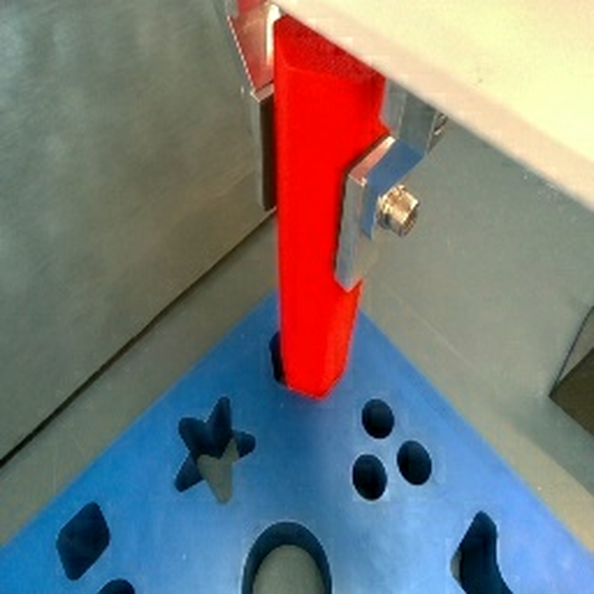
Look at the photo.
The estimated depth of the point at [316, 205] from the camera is 12.9 cm.
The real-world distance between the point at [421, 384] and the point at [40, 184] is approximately 27.5 cm.
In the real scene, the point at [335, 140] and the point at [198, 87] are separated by 23.7 cm, point to point.
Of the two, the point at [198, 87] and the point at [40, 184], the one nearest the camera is the point at [40, 184].
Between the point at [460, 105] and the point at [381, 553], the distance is 16.6 cm.
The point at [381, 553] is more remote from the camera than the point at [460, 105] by 11.1 cm.
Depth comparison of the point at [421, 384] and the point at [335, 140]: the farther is the point at [421, 384].
